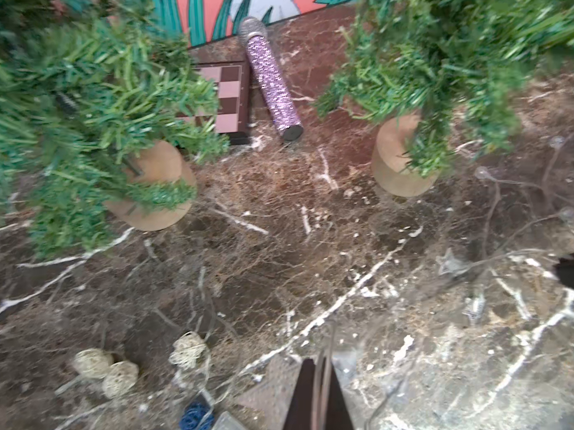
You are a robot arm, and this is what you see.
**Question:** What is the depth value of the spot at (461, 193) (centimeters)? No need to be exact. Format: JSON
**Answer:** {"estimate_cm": 36}

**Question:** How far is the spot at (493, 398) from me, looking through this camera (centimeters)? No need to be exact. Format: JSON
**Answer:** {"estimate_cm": 27}

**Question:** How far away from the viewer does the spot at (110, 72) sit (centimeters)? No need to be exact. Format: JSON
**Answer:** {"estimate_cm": 21}

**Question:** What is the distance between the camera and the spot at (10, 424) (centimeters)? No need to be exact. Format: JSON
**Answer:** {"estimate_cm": 33}

